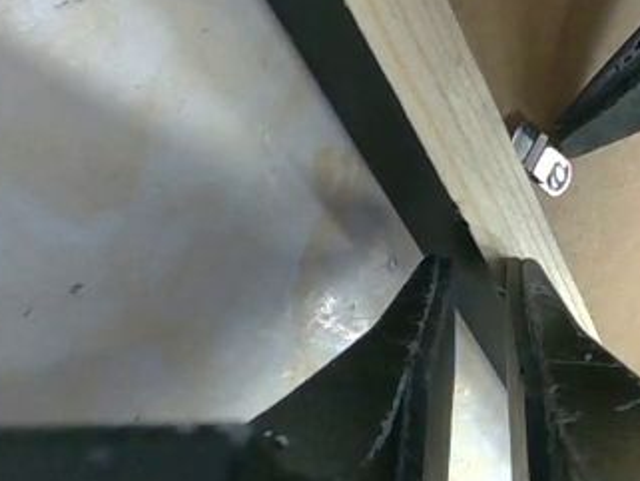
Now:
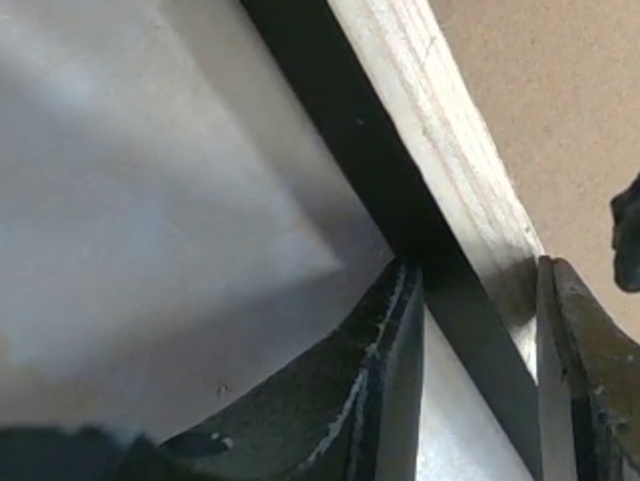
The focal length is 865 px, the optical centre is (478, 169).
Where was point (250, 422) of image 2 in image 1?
on the gripper
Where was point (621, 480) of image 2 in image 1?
on the gripper
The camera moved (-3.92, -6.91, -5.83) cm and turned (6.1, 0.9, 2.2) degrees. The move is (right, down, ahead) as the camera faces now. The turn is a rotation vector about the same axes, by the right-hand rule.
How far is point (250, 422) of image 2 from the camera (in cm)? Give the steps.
In image 1: it moves with the camera, so can't triangulate
Estimated depth ≈ 8.1 cm
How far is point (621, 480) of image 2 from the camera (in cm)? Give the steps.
In image 1: it moves with the camera, so can't triangulate
Estimated depth ≈ 6.9 cm
